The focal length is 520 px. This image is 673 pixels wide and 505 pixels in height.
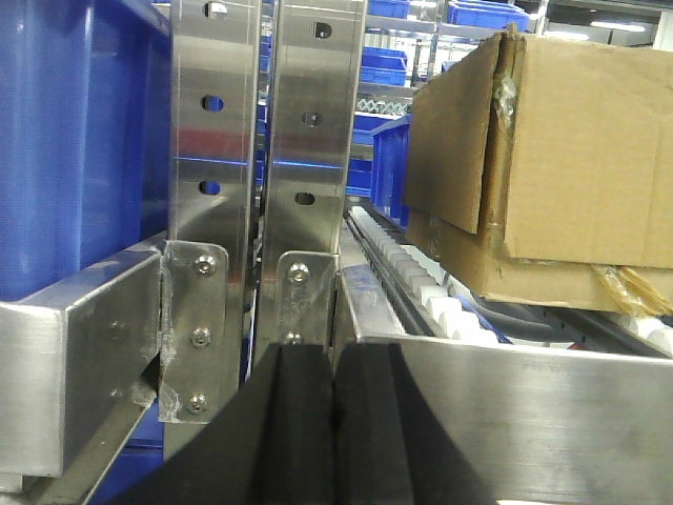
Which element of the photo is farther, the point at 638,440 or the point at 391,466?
the point at 638,440

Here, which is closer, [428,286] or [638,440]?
[638,440]

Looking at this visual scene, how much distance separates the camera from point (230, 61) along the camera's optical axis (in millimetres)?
294

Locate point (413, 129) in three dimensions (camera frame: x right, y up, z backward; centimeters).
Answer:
(11.6, 12.9, -67.3)

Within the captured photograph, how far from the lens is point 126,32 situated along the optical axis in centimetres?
30.9

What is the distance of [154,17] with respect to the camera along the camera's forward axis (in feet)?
1.108

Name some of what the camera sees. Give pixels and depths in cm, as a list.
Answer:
- tall box (568, 138): 37.7 cm

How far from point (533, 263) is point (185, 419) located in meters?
0.283

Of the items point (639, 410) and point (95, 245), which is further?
point (95, 245)

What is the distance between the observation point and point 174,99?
293mm

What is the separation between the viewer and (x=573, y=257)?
0.390 m

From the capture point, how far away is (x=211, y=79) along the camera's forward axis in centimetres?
29.4

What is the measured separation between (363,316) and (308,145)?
0.114 meters

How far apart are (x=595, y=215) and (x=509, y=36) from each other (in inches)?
5.76

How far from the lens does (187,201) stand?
0.309 m

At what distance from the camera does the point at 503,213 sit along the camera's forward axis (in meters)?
0.383

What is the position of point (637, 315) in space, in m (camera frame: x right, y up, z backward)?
(0.246, -0.067, -0.410)

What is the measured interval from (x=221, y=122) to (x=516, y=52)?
0.729 feet
